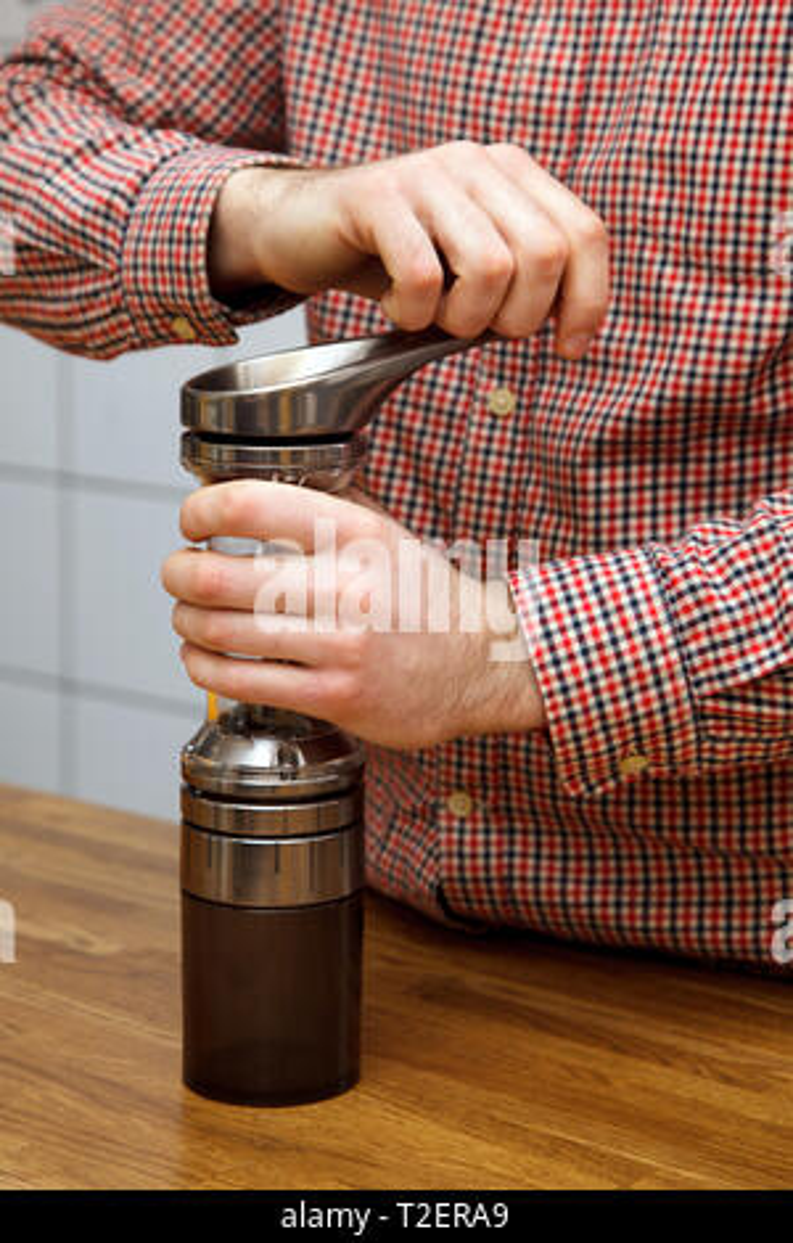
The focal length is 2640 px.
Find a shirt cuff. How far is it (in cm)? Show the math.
Position in the image: (606, 670)
Opposite edges: (572, 559), (641, 778)
Size in pixels = √((641 − 572)² + (778 − 559)²) = 230 px
Actual size ≈ 7.7 cm
Distance from the camera = focal length × actual size / size in pixels = 2640 × 7.7 / 230 = 88.4 cm
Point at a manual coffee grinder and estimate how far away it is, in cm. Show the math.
Position in the image: (278, 765)
Opposite edges: (257, 1104), (300, 353)
Size in pixels = √((300 − 257)² + (1104 − 353)²) = 752 px
Actual size ≈ 23.6 cm
Distance from the camera = focal length × actual size / size in pixels = 2640 × 23.6 / 752 = 82.9 cm
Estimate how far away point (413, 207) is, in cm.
87.9
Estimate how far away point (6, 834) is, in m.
1.078
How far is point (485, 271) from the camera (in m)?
0.855
